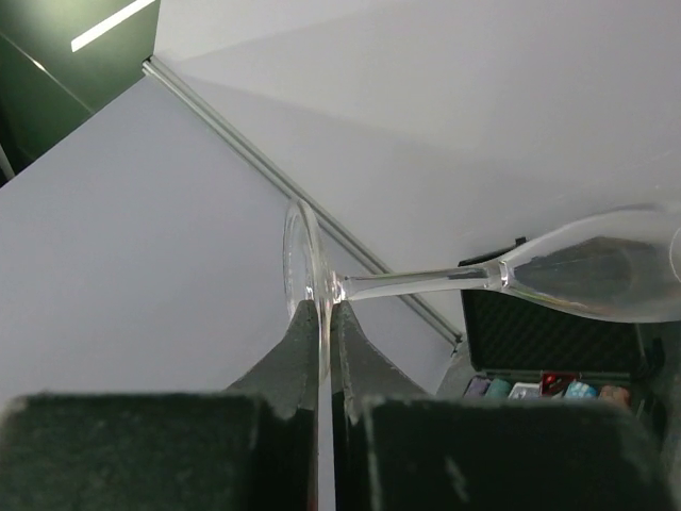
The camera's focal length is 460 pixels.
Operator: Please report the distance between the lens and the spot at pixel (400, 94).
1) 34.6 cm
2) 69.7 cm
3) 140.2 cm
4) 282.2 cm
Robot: 2
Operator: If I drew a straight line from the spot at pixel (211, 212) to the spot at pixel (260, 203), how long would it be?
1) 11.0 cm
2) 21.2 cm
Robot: 1
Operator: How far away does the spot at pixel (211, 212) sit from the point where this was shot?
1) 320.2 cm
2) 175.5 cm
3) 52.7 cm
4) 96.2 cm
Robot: 4
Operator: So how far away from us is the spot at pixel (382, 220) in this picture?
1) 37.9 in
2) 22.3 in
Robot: 1
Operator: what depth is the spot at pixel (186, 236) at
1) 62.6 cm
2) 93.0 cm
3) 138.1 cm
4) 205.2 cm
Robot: 2
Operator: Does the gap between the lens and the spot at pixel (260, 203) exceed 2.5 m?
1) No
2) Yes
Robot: 1
